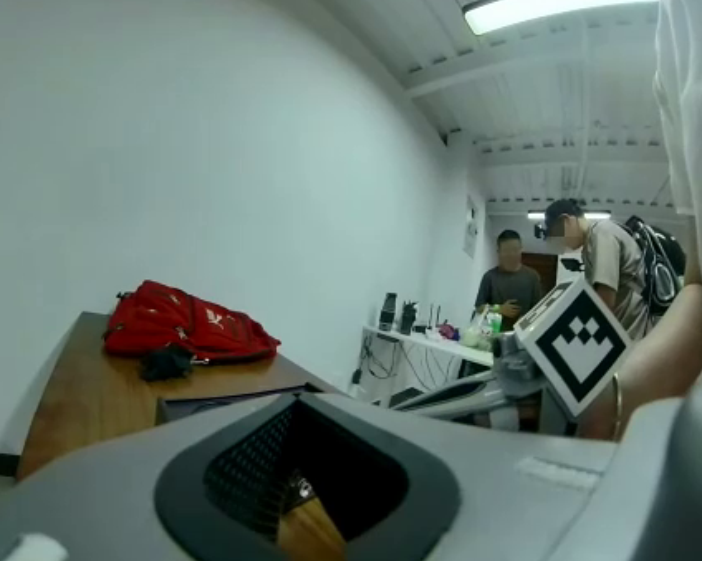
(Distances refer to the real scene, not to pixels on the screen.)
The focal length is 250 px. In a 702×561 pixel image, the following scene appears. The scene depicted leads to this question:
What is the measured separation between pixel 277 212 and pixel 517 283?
162.2 centimetres

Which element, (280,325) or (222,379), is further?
(280,325)

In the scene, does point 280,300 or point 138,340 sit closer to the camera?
point 138,340

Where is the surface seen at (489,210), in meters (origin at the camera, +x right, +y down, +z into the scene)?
(2.461, -1.187, 4.272)

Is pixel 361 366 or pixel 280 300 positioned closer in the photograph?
pixel 280 300

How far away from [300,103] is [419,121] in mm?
1471

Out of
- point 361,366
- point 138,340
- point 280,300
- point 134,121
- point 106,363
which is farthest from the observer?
point 361,366

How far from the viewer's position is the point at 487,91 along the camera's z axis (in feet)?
6.322

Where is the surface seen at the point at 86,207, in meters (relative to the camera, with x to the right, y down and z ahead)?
(-0.796, -0.236, 0.482)

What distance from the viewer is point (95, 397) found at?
23.2 cm

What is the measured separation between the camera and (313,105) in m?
1.151

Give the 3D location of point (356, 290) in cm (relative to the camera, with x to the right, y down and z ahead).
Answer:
(3.8, 6.2, 157.9)

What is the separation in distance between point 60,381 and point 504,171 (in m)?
4.272

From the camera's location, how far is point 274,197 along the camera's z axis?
3.400 ft

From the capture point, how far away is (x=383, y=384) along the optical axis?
5.630 ft

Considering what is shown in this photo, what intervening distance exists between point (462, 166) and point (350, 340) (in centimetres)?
218.7

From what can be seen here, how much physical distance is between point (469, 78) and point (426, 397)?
7.811 ft

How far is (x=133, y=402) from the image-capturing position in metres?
0.271

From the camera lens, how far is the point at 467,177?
8.306ft

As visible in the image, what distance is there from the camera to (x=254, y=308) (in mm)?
1022

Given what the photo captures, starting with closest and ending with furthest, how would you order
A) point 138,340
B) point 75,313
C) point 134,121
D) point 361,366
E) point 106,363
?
point 106,363 → point 138,340 → point 75,313 → point 134,121 → point 361,366

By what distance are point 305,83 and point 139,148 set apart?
91.3cm

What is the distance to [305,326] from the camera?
4.177 ft
